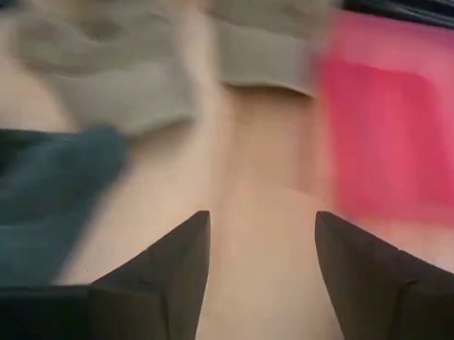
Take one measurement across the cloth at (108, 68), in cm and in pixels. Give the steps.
True size ~ 15.0 cm
Edge pixels: (46, 78), (179, 58)
Size in pixels = sqrt((179 - 46)**2 + (78 - 58)**2) = 134 px
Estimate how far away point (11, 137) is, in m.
0.293
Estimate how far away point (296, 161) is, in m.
0.355
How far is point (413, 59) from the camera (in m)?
0.466
